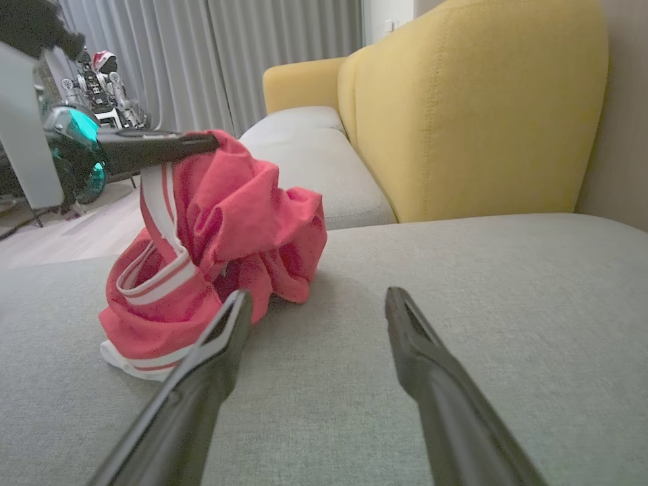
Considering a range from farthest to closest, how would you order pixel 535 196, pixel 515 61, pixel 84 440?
pixel 535 196
pixel 515 61
pixel 84 440

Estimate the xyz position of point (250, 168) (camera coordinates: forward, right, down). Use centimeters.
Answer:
(26.6, -5.8, -5.8)

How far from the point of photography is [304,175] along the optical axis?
2.719 ft

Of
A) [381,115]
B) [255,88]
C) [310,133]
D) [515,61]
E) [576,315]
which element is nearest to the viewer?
[576,315]

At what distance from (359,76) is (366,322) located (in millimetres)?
1282

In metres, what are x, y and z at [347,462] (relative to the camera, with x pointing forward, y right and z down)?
(0.190, 0.014, 0.132)

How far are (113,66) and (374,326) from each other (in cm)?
395.1

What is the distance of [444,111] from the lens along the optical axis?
1.802 feet

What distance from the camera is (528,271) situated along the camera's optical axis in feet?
1.123

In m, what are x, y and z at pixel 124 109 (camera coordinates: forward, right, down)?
(2.724, -1.622, -1.089)

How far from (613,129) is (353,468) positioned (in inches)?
25.56

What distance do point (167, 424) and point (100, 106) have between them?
3198 mm

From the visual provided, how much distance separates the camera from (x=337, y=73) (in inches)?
104.10

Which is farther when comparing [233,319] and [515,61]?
[515,61]

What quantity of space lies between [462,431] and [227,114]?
13.188ft

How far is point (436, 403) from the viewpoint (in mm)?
69

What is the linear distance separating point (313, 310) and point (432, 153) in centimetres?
39.7

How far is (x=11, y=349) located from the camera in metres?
0.300

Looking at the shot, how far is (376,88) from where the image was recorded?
0.932 meters

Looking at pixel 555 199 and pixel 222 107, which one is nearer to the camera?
pixel 555 199

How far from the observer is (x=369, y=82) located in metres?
1.072

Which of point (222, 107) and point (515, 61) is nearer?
point (515, 61)

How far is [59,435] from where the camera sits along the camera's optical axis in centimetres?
21.6
